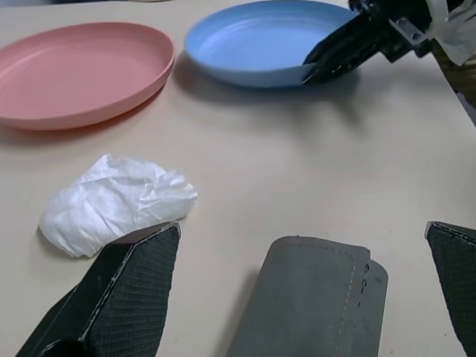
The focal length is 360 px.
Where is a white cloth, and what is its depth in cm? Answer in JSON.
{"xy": [121, 197], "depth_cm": 22.0}
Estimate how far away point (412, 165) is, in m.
0.260
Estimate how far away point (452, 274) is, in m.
0.089
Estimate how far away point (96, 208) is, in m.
0.216
